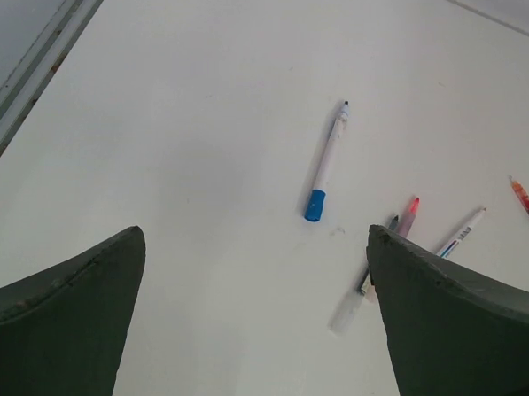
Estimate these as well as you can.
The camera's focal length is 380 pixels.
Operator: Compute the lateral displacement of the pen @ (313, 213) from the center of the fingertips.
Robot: The side offset from the fingertips to the pen @ (313, 213) works out to 5.9 centimeters to the right.
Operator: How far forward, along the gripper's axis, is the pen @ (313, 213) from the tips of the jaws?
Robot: The fingertips would come level with the pen @ (313, 213) after a forward move of 15.2 centimeters.
